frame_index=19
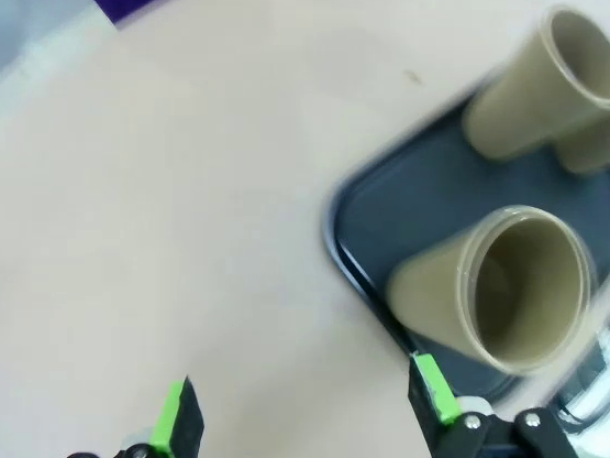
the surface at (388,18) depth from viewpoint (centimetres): 37
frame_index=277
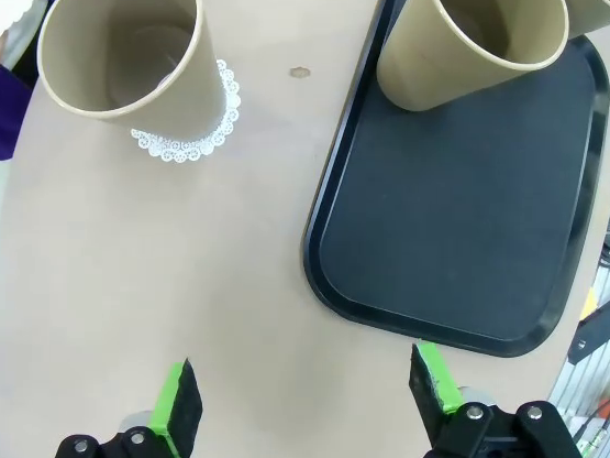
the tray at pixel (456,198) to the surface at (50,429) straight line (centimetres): 46
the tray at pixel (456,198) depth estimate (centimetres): 32
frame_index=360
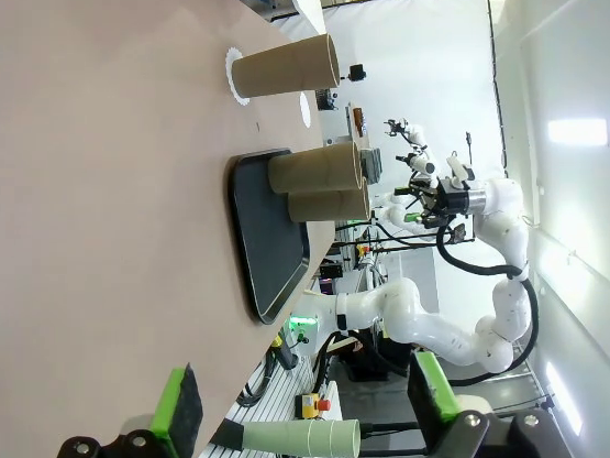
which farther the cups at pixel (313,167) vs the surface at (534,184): surface at (534,184)
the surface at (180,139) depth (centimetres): 43
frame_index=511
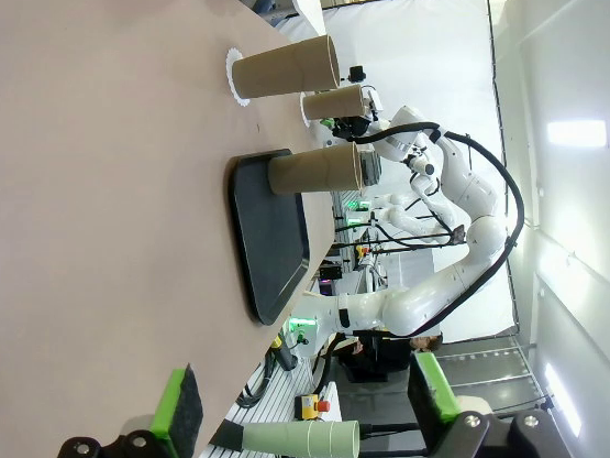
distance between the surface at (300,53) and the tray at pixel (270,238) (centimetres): 31
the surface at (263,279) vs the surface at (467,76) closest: surface at (263,279)
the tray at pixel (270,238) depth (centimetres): 68
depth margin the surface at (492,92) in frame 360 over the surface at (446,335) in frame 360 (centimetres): 227
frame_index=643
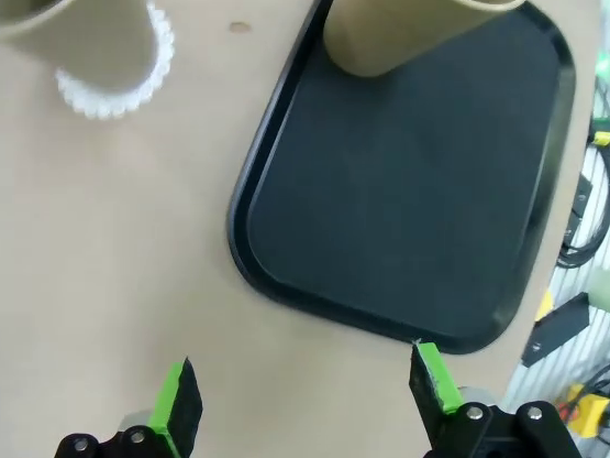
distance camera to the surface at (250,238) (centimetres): 29
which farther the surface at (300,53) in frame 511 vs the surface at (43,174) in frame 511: surface at (300,53) in frame 511
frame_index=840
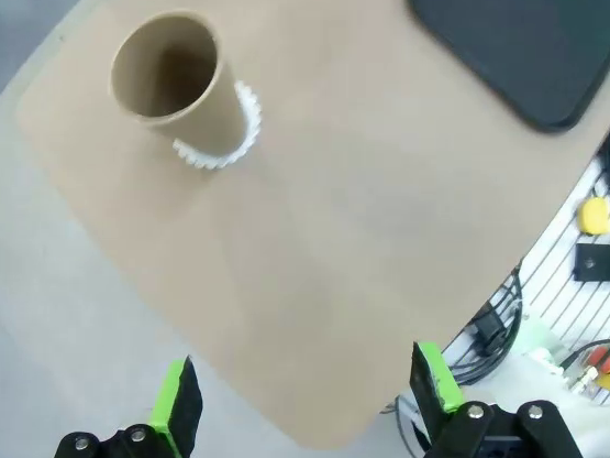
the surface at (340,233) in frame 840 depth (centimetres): 40
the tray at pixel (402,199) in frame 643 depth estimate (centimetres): 31
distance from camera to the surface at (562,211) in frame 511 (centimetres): 299
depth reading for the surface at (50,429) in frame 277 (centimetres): 32
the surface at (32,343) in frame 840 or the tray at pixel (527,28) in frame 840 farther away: surface at (32,343) in frame 840
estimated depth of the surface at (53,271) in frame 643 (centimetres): 26
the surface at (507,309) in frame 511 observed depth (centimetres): 376
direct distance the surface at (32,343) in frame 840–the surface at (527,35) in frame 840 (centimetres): 183
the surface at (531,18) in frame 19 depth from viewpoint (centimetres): 39
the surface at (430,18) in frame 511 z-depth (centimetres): 315
